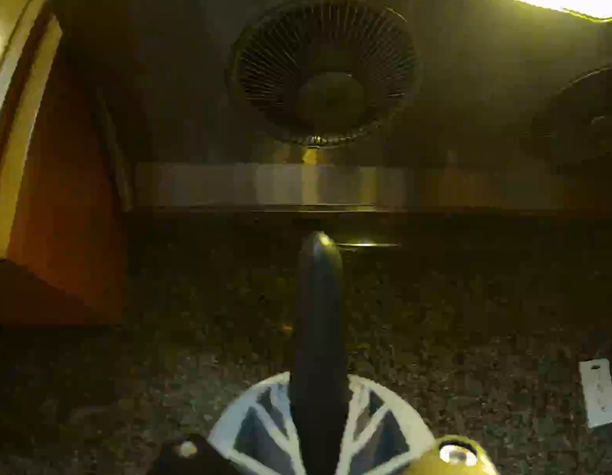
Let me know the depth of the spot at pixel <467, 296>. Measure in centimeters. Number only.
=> 59.3
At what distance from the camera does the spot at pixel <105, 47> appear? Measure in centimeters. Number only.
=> 35.2
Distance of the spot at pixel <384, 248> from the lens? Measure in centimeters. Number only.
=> 60.0
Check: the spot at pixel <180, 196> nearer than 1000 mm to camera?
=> Yes.
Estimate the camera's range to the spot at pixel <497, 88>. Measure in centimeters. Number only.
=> 42.9
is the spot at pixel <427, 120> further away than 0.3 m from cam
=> Yes.
